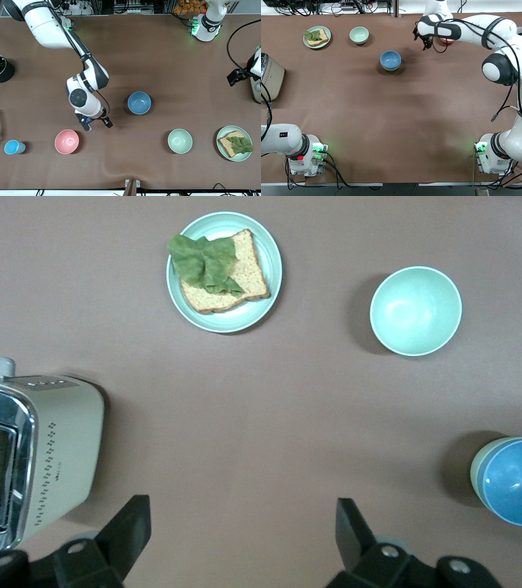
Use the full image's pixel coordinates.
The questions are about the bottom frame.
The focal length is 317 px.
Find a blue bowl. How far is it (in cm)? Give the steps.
Pixel: (499, 479)
Opposite edges: (495, 440), (495, 514)
Apparent size = 514 − 440 = 74 px
Real size ≈ 11.2 cm
Depth = focal length × real size ÷ apparent size = 317 × 11.2 ÷ 74 = 48.0 cm
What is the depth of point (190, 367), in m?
0.581
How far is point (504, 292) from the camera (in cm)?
51.2
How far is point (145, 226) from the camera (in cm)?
56.2
